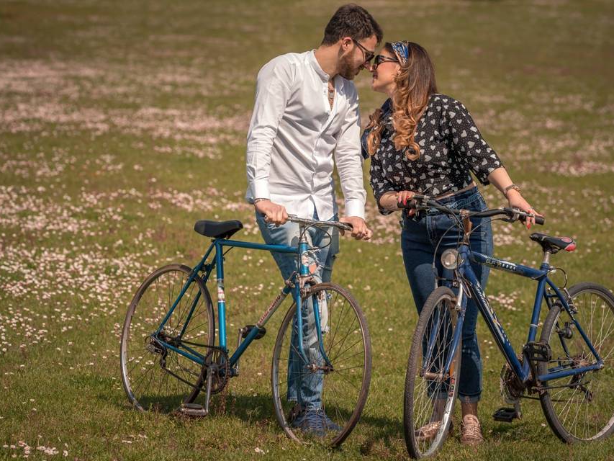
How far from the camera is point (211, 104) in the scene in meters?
58.4

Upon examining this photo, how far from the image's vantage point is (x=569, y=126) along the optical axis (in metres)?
55.0

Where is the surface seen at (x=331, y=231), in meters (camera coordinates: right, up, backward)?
(0.19, -0.01, -13.23)

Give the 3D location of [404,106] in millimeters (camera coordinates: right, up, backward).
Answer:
(755, 957, -12863)

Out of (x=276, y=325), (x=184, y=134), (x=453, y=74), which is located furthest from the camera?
(x=453, y=74)

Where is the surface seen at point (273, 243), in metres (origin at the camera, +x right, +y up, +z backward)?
(-0.26, -0.11, -13.18)

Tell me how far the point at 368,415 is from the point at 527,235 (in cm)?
1612

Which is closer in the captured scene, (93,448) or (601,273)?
(93,448)

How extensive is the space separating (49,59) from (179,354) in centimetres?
6583

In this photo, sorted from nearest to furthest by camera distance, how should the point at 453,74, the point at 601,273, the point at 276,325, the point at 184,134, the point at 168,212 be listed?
the point at 276,325 → the point at 601,273 → the point at 168,212 → the point at 184,134 → the point at 453,74

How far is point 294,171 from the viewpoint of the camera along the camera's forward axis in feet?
43.2

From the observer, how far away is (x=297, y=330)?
12.5 metres

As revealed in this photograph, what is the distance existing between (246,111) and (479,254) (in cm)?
4445

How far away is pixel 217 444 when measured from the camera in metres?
12.8

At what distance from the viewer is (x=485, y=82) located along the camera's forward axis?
73.4 m

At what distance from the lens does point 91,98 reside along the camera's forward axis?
58.0m

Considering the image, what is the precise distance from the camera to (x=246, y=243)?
1296cm

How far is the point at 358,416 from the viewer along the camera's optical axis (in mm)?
11647

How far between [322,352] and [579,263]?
14.6 meters

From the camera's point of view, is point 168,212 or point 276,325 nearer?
point 276,325

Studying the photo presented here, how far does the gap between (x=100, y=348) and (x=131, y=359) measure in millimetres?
3081

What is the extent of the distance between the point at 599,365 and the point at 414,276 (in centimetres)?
163

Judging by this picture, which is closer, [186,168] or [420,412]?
[420,412]
